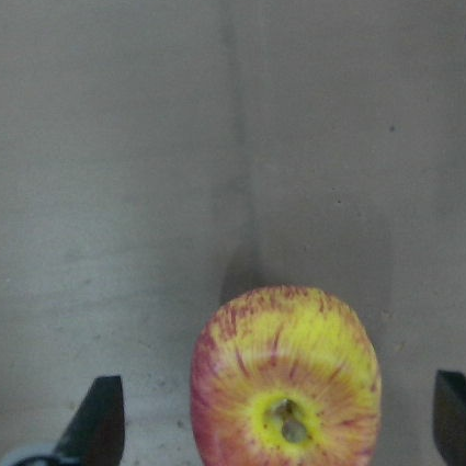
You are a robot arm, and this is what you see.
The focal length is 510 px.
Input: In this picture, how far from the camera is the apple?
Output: 15.1 cm
